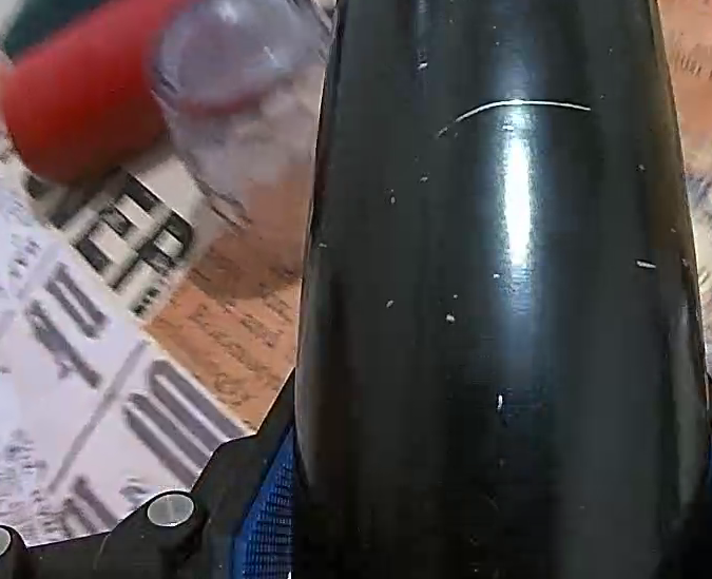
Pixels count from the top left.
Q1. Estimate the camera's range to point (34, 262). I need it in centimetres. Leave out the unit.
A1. 27.5

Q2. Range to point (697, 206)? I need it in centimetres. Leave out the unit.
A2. 20.7

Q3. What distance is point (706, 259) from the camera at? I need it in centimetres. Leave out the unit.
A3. 20.1

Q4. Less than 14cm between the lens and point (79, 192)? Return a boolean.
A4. false

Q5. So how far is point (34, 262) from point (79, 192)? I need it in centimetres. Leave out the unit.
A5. 3.8

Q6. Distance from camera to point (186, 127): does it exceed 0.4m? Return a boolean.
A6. false

